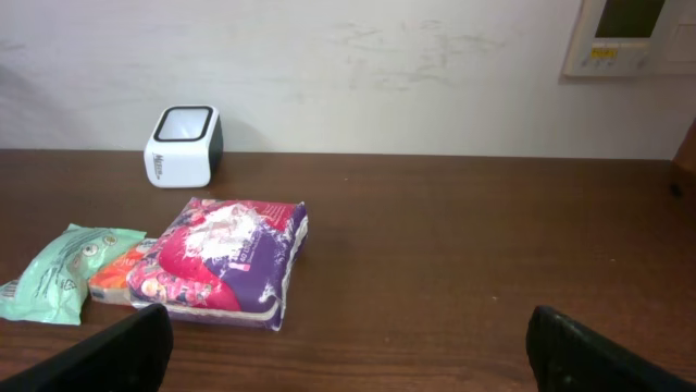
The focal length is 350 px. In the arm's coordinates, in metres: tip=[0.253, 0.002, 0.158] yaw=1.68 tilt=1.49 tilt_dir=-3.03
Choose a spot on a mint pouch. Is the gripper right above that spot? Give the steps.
Mint pouch: pixel (41, 298)
Where the gripper would land: below the picture
Error right in the picture ≈ -0.244 m
Error up in the picture ≈ 0.135 m
Picture right, in the arm's axes = (cos(yaw), sin(yaw)) = (cos(1.68), sin(1.68)) = (-0.109, 0.994)
Picture up, in the arm's axes = (-sin(yaw), cos(yaw)) = (-0.994, -0.109)
Move = error right · picture right + error up · picture up = -0.244 · (-0.109, 0.994) + 0.135 · (-0.994, -0.109) = (-0.108, -0.257) m
Goal = tip + move = (0.253, 0.002) + (-0.108, -0.257) = (0.145, -0.255) m
Length of the move = √((-0.108)² + (-0.257)²) = 0.279 m
Lined up (within 0.02 m)? 0.279 ≥ 0.02, so no
